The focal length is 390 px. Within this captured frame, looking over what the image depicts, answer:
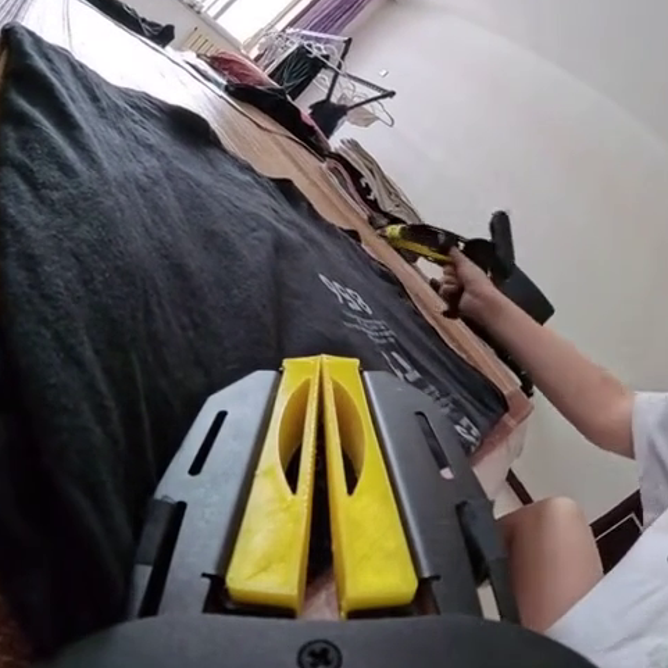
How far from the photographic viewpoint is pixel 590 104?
2.465 meters

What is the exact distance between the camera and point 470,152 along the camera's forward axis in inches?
120.91

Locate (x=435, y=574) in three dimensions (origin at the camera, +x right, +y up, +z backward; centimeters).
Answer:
(1.9, -4.3, -6.1)

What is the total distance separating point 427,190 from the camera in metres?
3.264

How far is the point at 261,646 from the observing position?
0.044 metres

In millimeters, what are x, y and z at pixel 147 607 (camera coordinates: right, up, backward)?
(-33, -48, -54)

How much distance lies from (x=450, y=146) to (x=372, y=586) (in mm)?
3681

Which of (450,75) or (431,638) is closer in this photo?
(431,638)

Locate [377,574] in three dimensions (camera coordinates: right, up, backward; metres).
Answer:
(0.008, -0.043, -0.062)

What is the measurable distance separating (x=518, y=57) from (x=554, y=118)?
73.8 centimetres

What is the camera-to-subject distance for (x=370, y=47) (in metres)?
3.677

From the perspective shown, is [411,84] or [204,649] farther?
[411,84]

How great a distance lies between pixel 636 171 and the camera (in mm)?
2303

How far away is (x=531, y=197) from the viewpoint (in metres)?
2.795

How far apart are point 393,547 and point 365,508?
11mm

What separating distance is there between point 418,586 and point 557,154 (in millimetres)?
3467

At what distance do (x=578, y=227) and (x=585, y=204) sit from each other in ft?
0.614

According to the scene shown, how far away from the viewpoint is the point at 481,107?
302.1 cm

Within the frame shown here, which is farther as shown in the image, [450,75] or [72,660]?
[450,75]

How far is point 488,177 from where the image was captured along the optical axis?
2.987 metres

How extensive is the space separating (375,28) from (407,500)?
16.381 feet
